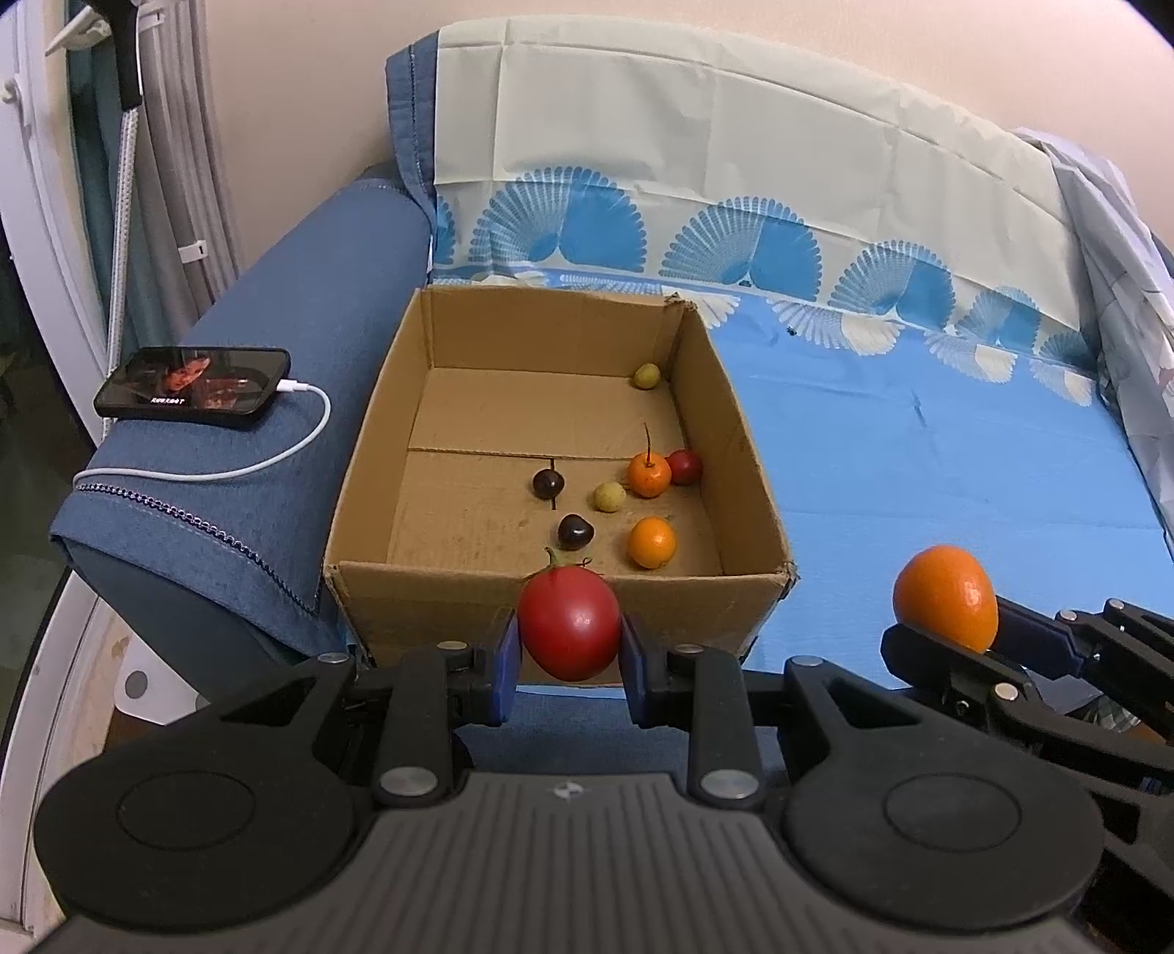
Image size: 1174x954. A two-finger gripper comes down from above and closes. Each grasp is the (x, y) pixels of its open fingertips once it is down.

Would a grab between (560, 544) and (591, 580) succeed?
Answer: No

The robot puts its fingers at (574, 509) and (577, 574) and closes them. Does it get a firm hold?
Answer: Yes

